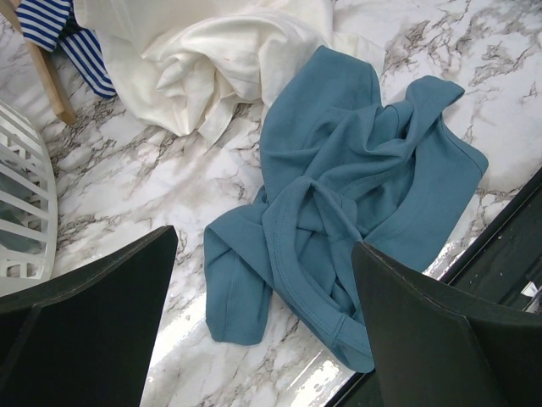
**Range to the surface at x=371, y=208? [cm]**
Roughly 32.8 cm.

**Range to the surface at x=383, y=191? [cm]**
Roughly 32.1 cm.

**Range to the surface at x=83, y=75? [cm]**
Roughly 39.2 cm.

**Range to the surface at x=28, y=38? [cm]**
Roughly 36.8 cm.

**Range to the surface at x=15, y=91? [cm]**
Roughly 39.8 cm.

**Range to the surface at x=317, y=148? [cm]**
Roughly 31.3 cm.

